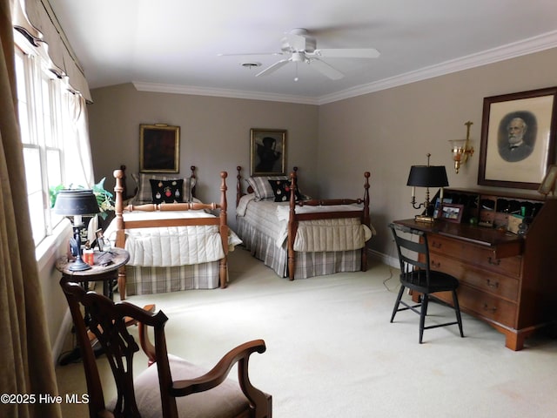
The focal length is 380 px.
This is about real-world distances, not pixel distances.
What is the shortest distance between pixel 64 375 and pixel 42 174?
1402 mm

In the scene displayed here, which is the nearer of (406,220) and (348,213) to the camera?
(406,220)

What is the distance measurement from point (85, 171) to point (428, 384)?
3.83 m

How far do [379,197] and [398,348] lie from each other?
2648 millimetres

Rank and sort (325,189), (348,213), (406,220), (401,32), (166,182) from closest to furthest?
(401,32), (406,220), (348,213), (166,182), (325,189)

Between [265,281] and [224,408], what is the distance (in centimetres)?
285

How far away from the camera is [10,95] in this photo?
3.44 feet

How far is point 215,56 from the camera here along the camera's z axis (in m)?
3.82

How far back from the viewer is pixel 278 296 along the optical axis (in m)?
3.85

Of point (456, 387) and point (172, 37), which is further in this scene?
point (172, 37)

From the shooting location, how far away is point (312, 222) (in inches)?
170

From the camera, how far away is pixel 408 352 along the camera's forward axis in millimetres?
2779

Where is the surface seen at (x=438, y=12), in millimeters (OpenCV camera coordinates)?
(1106, -1360, 2604)

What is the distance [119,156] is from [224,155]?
152cm

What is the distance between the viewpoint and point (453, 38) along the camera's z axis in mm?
3184

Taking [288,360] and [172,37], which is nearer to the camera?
[288,360]

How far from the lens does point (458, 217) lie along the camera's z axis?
3.41 meters

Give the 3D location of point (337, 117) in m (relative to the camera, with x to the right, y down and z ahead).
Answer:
(0.94, -1.45, 6.01)

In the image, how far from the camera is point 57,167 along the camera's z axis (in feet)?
11.2

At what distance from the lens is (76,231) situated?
2.56 metres

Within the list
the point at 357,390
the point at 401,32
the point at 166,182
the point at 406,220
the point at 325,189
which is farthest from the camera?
the point at 325,189

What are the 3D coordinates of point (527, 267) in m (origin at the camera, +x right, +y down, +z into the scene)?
(1.84, 0.43, 2.77)

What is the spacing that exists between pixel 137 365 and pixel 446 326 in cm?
243
